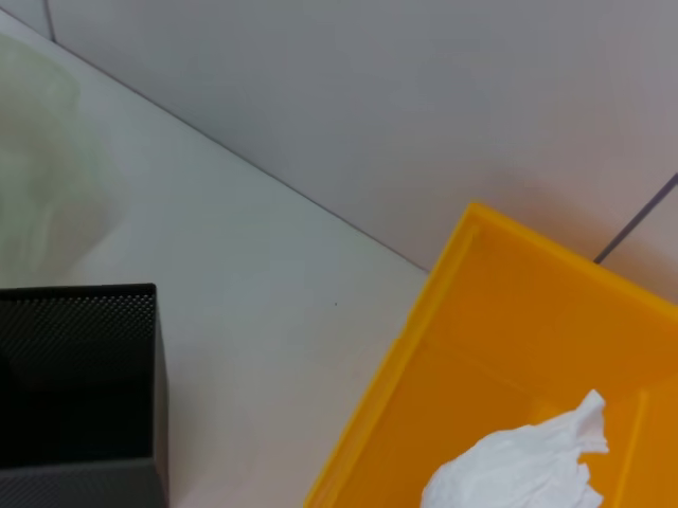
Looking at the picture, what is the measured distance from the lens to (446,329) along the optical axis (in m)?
0.389

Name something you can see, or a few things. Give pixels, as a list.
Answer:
- paper ball [519,466]

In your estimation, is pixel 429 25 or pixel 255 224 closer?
pixel 429 25

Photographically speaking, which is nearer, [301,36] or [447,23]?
[447,23]

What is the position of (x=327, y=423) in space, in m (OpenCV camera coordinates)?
(-0.010, 0.094, 0.359)

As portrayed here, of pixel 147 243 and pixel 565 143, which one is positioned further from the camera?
pixel 147 243

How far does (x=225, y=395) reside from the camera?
0.356 metres

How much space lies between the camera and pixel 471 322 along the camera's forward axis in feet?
1.241

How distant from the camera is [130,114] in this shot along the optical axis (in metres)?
0.453

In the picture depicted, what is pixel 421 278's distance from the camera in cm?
42.7

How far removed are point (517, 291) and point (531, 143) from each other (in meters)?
0.080

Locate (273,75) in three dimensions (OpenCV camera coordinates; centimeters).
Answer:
(-4.3, -10.7, 38.1)

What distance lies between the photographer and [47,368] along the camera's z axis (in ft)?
1.025

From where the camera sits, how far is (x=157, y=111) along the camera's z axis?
0.461 metres

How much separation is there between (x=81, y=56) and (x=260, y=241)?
0.673ft

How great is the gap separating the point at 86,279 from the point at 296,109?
160mm

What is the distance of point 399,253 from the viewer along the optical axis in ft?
1.427

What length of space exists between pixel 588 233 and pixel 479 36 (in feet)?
0.394
